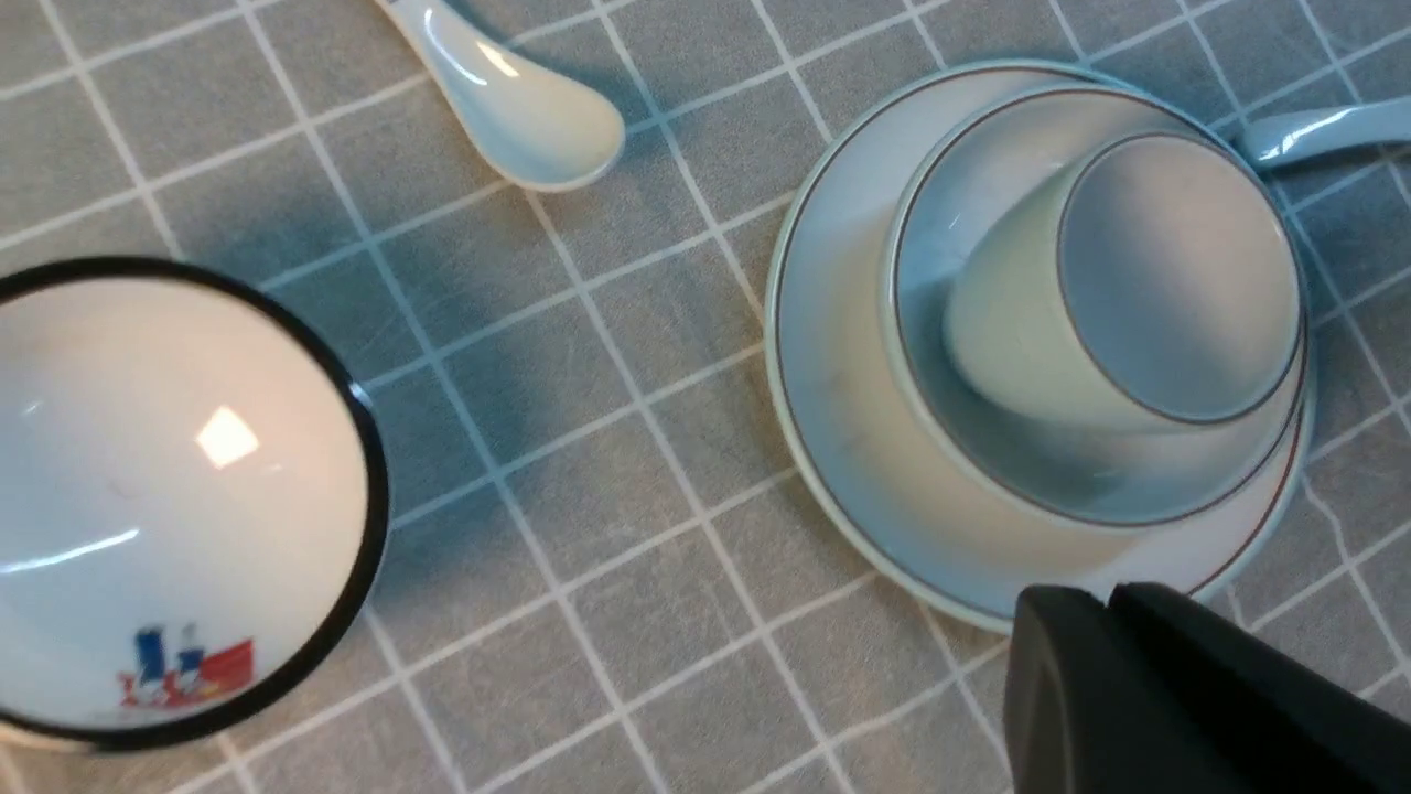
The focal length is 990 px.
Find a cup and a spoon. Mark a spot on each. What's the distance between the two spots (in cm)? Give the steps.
Cup: pixel (1124, 307), depth ≈ 23.4 cm
Spoon: pixel (546, 128), depth ≈ 28.4 cm
Difference across the image ≈ 15.4 cm
Depth difference = 28.4 - 23.4 = 5.0 cm
Total distance = √(difference across the image² + depth difference²) = √(15.4² + 5.0²) = 16.2 cm
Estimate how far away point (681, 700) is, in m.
0.288
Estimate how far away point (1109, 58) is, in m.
0.342
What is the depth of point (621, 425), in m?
0.293
